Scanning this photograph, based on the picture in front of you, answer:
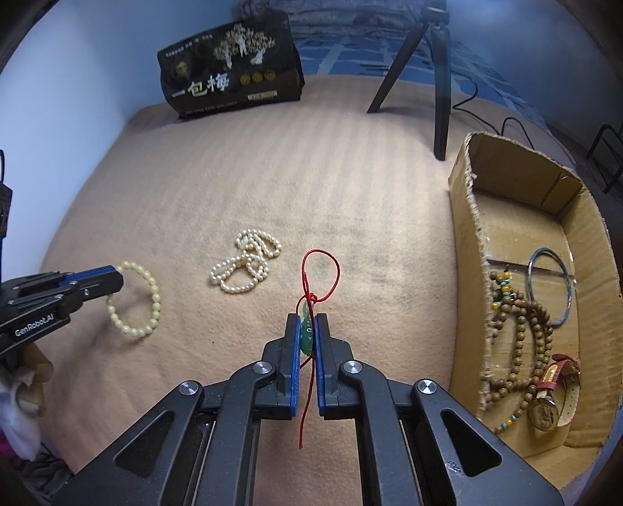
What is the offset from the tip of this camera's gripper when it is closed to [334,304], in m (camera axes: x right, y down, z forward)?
(0.018, -0.005, 0.032)

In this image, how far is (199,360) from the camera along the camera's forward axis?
15.4 centimetres

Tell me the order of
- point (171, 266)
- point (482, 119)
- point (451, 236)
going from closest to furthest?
1. point (451, 236)
2. point (171, 266)
3. point (482, 119)

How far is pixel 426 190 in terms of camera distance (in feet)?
0.65

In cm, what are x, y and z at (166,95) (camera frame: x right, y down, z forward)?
(-24.4, -28.4, 29.2)

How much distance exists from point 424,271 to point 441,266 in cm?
1.5

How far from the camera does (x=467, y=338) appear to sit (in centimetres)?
10.7

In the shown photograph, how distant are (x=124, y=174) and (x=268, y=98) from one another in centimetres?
27.4

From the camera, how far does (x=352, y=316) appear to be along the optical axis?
15.5 cm

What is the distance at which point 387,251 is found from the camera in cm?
17.4

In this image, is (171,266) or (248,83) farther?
(248,83)

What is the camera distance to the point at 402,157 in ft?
0.73

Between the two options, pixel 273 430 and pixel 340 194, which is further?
pixel 340 194

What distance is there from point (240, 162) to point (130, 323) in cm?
20.7

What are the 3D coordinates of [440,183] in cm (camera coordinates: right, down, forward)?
(13.1, -7.3, 19.9)

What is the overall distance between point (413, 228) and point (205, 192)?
0.21 meters

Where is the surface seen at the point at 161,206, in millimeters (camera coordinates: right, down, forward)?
(-172, -62, 241)

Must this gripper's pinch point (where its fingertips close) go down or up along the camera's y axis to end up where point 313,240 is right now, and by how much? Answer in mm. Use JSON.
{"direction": "up", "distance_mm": 51}

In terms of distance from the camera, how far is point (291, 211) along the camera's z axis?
0.20 meters

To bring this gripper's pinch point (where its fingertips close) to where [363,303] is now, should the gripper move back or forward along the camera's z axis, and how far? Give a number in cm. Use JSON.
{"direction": "forward", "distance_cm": 2.9}

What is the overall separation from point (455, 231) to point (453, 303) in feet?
0.20

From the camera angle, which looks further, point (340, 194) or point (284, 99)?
point (284, 99)

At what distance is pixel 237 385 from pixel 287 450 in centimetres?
9.7

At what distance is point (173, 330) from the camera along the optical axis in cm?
16.8

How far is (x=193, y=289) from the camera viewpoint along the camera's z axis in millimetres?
183

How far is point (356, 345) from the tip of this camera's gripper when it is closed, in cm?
4.1

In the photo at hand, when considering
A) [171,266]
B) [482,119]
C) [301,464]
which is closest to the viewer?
[301,464]
